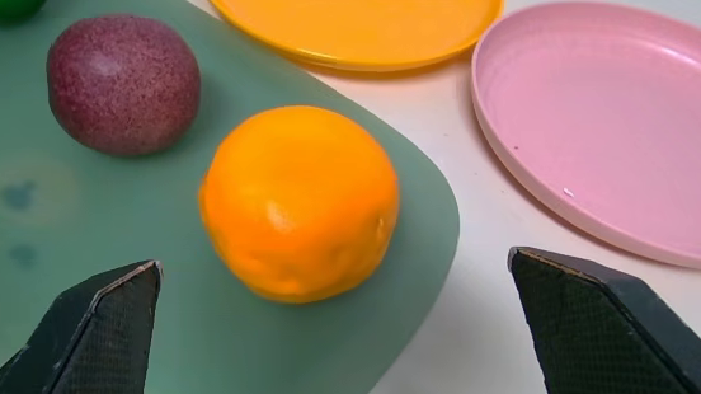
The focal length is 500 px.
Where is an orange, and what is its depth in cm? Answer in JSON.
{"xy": [299, 202], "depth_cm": 16.2}
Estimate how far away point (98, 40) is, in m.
0.198
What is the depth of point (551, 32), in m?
0.325
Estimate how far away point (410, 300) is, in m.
0.209
